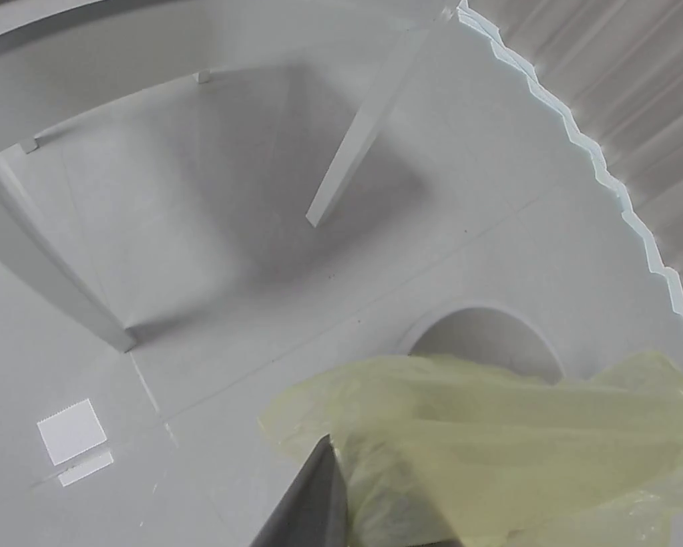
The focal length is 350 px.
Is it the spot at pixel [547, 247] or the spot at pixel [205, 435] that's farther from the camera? The spot at pixel [547, 247] is more distant.
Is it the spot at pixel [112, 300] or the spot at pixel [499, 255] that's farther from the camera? The spot at pixel [499, 255] is more distant.
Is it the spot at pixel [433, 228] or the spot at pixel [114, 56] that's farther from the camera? The spot at pixel [433, 228] is more distant.
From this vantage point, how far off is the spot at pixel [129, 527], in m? About 0.314 m.
